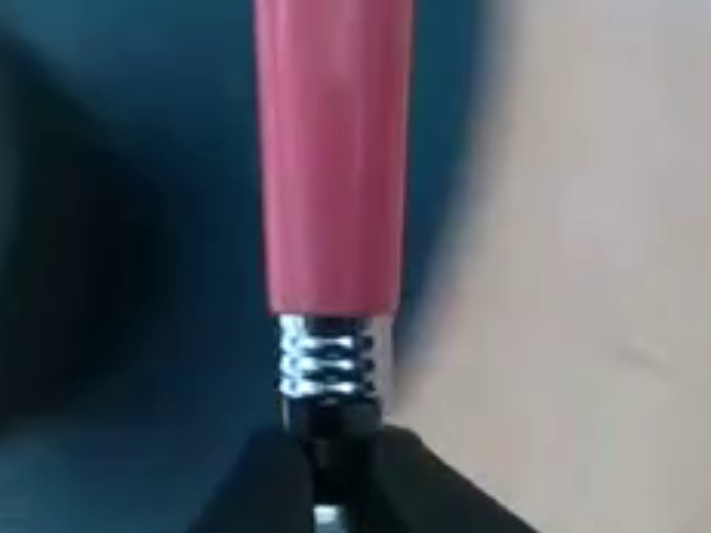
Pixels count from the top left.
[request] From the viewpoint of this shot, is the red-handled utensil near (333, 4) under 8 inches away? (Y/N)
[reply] Y
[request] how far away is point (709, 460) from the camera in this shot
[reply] 7.6 inches
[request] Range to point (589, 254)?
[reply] 8.4 inches
